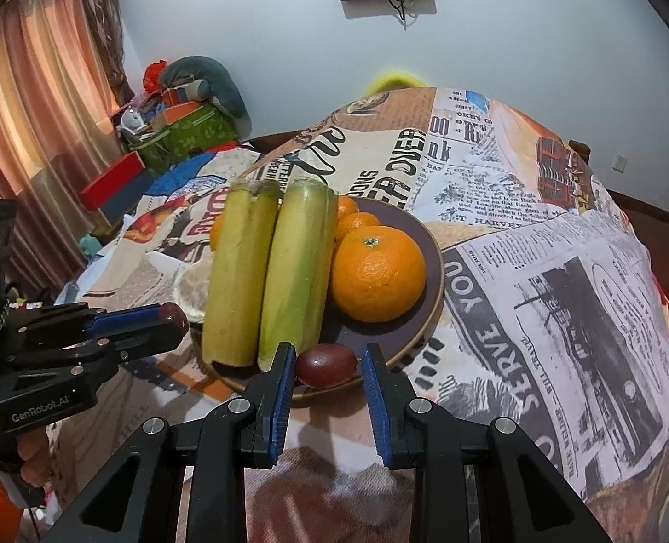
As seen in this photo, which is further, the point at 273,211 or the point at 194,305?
the point at 194,305

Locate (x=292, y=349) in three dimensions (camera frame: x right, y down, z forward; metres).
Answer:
(-0.017, 0.032, 0.114)

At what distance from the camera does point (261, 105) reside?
1404 millimetres

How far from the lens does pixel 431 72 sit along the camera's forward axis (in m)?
1.011

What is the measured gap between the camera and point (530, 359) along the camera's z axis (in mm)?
135

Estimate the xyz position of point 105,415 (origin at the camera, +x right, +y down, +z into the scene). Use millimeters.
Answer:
(-180, 111, 148)

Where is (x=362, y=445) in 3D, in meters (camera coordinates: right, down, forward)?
(0.015, 0.088, 0.125)

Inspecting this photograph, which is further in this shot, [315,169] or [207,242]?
[315,169]

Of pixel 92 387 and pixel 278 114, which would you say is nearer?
pixel 92 387

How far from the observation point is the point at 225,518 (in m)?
0.037

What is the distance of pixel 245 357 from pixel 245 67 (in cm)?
166.4

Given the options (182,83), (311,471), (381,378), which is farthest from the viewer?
(182,83)

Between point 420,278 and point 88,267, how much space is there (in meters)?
0.971

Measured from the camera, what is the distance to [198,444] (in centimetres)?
5.7

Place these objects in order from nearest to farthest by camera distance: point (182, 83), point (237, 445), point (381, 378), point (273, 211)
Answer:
point (237, 445), point (381, 378), point (273, 211), point (182, 83)

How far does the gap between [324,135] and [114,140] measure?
168.8 centimetres

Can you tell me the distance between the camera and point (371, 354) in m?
0.107

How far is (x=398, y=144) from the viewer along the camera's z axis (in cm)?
37.1

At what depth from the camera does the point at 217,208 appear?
0.329 metres

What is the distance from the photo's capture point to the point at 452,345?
0.158 meters

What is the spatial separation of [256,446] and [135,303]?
0.239m

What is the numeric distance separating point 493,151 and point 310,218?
0.359m

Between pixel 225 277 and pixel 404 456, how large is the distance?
0.122m
